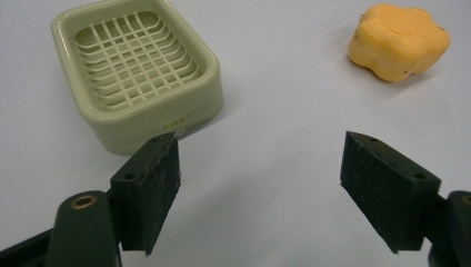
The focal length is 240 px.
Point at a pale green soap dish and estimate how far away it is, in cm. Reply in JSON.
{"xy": [141, 65], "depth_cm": 17.0}
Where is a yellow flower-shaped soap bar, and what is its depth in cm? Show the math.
Location: (399, 42)
Edge pixels: (361, 20), (433, 62)
Size in the image = √((433 − 361)² + (62 − 20)²) = 83 px
Actual size ≈ 6.0 cm
Distance from the camera = focal length × actual size / size in the image = 240 × 6.0 / 83 = 17.3 cm
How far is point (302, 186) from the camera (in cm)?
14.1
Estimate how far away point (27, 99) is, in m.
0.172
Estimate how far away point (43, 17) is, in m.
0.227
